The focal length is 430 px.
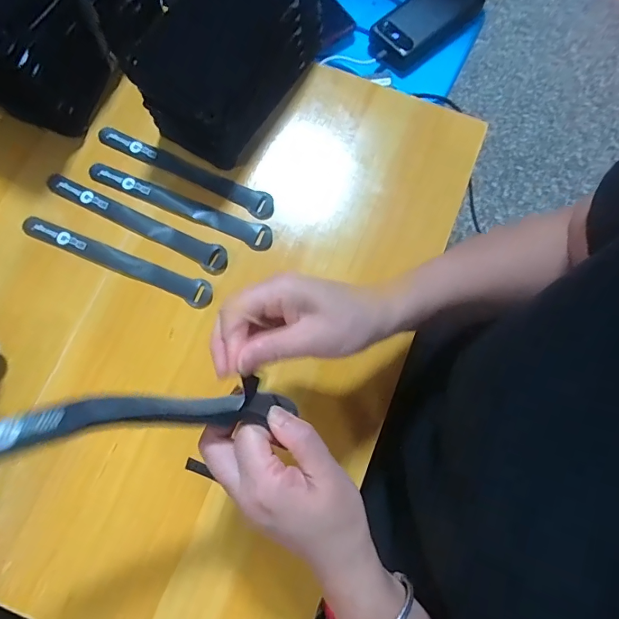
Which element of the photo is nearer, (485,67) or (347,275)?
(347,275)

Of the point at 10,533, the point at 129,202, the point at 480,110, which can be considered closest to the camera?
the point at 10,533

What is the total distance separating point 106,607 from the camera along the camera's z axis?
0.349 m

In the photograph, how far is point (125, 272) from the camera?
1.384 feet

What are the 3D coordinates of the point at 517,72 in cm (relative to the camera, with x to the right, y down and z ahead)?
(64.7, -74.0, 132.7)

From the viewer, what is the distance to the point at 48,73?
0.406m

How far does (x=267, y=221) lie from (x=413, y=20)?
16.30 inches

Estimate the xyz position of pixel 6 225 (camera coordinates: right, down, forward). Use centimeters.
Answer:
(-31.2, -8.6, 43.9)

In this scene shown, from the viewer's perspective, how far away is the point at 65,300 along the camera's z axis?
416 millimetres

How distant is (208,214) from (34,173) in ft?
0.649

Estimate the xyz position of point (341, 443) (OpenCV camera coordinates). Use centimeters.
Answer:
(2.9, 12.4, 39.2)

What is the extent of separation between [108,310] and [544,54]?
160.4 cm

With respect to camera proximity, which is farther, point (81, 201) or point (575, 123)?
point (575, 123)

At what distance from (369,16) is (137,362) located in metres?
0.636

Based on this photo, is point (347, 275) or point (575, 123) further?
point (575, 123)

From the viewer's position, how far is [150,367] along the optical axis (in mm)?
391

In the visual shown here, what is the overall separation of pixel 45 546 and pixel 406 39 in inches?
28.34

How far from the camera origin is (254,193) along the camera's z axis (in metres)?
0.439

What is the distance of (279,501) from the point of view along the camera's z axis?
0.239m

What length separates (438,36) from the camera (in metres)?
0.615

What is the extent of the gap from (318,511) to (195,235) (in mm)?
293

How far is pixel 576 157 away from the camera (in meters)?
1.241

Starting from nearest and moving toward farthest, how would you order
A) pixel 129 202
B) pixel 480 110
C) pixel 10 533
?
pixel 10 533
pixel 129 202
pixel 480 110
